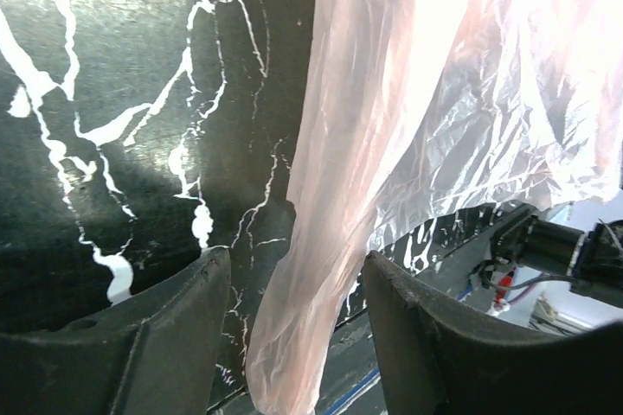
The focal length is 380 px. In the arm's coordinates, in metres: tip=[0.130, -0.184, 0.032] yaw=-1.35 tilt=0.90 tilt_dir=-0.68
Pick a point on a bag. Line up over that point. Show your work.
Bag: at (330, 260)
Going straight down, the gripper lands at: (260, 238)
Error right in the picture ~ 0.011 m
Error up in the picture ~ -0.004 m
Picture right, in the arm's axes = (cos(yaw), sin(yaw)) = (cos(-1.35), sin(-1.35)) = (0.219, -0.976)
Picture up, in the arm's axes = (-sin(yaw), cos(yaw)) = (0.976, 0.219)
Move = error right * picture right + error up * picture up = 0.011 * (0.219, -0.976) + (-0.004) * (0.976, 0.219) = (-0.001, -0.012) m
Goal = tip + move = (0.130, -0.184) + (-0.001, -0.012) = (0.129, -0.196) m
Length of the move = sqrt((-0.001)**2 + (-0.012)**2) = 0.012 m
Lined up already (within 0.02 m)? 0.012 < 0.02, so yes
